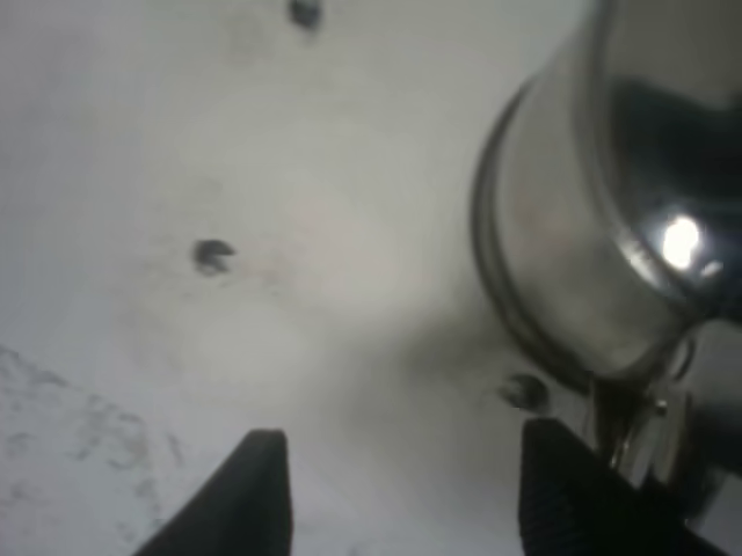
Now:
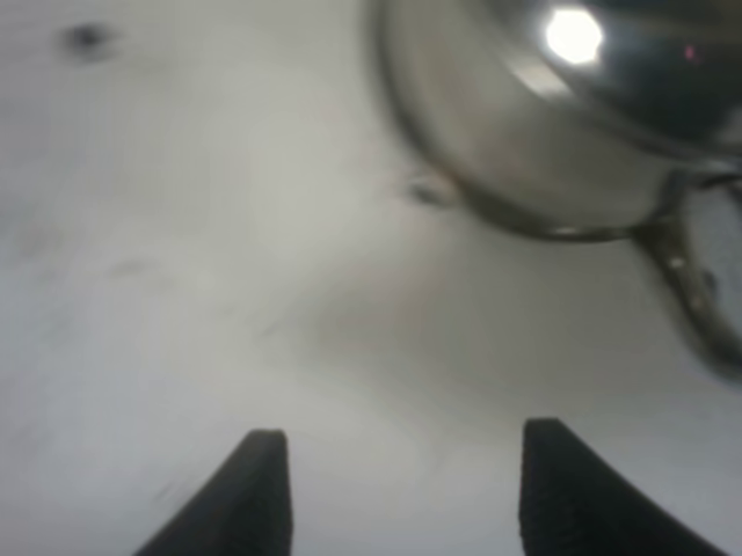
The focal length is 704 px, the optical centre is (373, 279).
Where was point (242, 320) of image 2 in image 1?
[335, 526]
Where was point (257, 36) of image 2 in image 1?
[350, 241]
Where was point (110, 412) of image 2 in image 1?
out of view
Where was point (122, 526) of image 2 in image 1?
out of view
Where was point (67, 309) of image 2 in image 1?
[160, 516]
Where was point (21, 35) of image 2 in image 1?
[127, 248]
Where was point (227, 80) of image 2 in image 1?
[321, 283]
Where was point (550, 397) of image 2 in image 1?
out of view
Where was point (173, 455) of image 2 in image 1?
out of view
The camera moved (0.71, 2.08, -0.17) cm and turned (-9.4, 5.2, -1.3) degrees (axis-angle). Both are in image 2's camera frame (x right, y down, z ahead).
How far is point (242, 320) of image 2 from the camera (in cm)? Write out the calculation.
Same point in image 1: (335, 526)
Lens distortion: small
Corrected for the turn = (335, 526) rotated by (9.4, -5.2, 1.3) degrees = (269, 402)
Shift in y = 402 - 320 = 82 px
Pixels from centre = 402 - 279 = 123 px
Depth = (focal length * move down - pixels from centre * move ahead) / shift = (704 * 2.08 - 123 * (-0.17)) / 82 = (1464.32 - (-20.91)) / 82 = 1485.23 / 82 = 18.1 cm
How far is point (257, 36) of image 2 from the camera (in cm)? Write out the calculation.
Same point in image 1: (350, 241)
Lens distortion: small
Corrected for the turn = (350, 241) rotated by (9.4, -5.2, 1.3) degrees = (286, 121)
Shift in y = 121 - 36 = 85 px
Pixels from centre = 121 - 279 = -158 px
Depth = (focal length * move down - pixels from centre * move ahead) / shift = (704 * 2.08 - (-158) * (-0.17)) / 85 = (1464.32 - 26.86) / 85 = 1437.46 / 85 = 16.9 cm
